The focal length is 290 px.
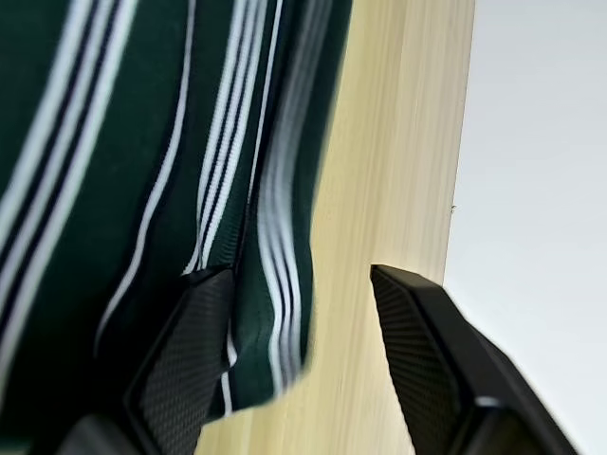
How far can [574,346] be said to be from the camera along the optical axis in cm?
49.3

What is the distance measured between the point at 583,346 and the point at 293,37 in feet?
2.174

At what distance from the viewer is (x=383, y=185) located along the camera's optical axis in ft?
0.761

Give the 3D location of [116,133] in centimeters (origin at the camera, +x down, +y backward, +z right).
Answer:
(-2.5, -6.5, -4.3)

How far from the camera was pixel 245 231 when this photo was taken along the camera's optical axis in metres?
0.101

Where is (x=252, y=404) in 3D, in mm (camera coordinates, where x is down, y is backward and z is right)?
(57, -102, -18)

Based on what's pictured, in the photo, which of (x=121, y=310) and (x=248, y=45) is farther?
(x=248, y=45)

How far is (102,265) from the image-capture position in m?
0.069

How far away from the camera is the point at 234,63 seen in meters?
0.093

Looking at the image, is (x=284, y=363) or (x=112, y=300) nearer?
(x=112, y=300)

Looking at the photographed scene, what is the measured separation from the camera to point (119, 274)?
0.234ft

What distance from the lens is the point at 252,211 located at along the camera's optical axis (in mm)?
102

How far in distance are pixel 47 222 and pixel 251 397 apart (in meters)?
0.080

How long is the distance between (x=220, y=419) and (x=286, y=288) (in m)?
0.048

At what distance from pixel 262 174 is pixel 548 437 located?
0.098m

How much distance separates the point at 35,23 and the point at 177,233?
5.2cm

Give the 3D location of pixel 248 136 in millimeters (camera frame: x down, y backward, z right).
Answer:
(-37, -100, -19)

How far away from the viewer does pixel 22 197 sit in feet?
0.191

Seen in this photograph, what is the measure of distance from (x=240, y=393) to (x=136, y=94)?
0.306ft

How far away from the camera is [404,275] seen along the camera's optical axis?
0.083 meters
